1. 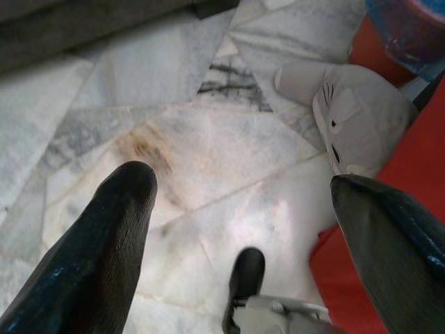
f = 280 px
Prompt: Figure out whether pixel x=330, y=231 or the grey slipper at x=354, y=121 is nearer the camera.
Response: grey slipper at x=354, y=121

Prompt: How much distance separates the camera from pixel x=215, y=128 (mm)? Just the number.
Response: 716

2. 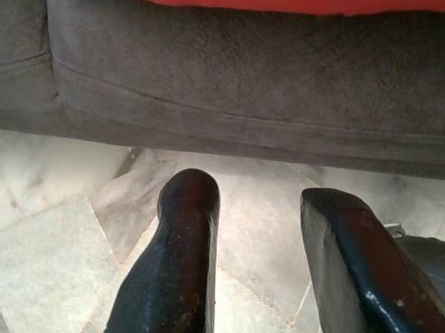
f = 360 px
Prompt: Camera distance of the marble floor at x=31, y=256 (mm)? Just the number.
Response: 728

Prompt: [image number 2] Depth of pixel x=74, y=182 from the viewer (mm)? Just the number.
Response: 716

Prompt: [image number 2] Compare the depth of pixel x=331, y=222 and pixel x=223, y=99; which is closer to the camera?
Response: pixel x=331, y=222

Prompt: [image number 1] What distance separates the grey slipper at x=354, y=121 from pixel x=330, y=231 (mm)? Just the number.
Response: 248

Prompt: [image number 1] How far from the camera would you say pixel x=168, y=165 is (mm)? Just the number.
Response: 693

